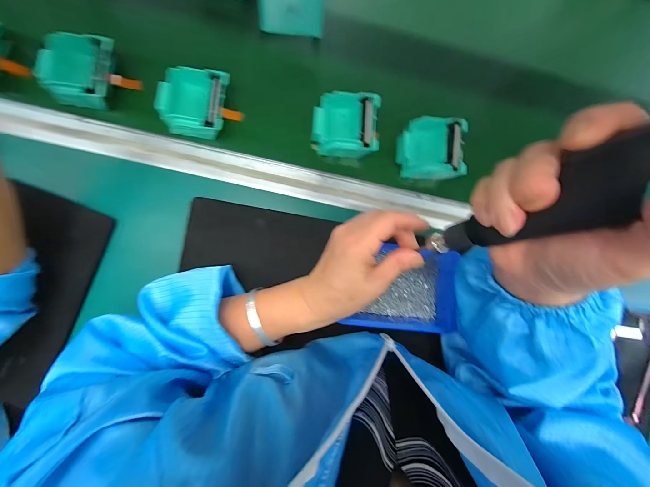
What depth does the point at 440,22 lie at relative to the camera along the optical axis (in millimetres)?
737

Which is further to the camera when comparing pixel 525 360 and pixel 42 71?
pixel 42 71

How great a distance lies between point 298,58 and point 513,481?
46.8 cm

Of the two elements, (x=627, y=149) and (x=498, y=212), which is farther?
(x=498, y=212)

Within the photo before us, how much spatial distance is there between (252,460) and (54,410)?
0.146 metres

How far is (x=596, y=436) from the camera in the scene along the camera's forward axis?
23.4 cm

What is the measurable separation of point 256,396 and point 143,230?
0.914 ft

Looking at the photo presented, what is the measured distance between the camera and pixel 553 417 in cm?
23.7

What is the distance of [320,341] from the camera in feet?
1.030

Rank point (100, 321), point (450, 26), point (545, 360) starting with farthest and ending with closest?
1. point (450, 26)
2. point (100, 321)
3. point (545, 360)

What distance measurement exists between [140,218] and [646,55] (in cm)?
87.9

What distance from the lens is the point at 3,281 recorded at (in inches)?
10.77

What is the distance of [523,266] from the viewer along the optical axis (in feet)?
0.637

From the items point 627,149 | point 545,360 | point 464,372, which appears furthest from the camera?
point 464,372

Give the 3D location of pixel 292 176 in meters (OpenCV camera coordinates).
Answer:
(-0.044, -0.091, 0.371)

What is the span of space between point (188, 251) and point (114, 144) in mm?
166

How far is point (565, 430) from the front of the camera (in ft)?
0.768

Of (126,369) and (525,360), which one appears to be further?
(126,369)

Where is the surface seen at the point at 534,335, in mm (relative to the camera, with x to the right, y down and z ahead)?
(160, 71, 209)

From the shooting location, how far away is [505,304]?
0.222m

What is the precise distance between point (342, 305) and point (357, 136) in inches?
8.92

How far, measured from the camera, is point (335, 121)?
362 mm

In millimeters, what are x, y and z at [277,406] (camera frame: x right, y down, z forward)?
(-35, 121, 204)
